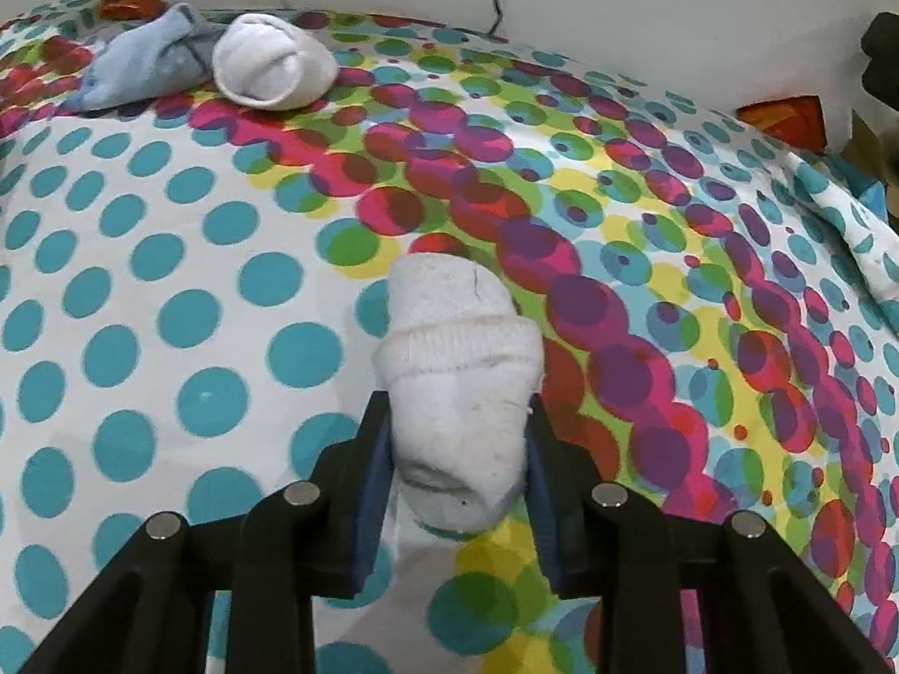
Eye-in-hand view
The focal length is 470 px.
Operator: gripper aperture needed for the white sock at column 460, row 364, in cm? Roughly is fine.
Robot: 3cm.
Operator: Need the farther of the dotted cloth at column 158, row 316 and the white sock at column 460, row 364 from the camera.
Robot: The dotted cloth.
Operator: Taking depth into account, what's the distance between the white sock at column 460, row 364 and the dotted cloth at column 158, row 316, in cm? Roughly is fine.
Robot: 11cm.
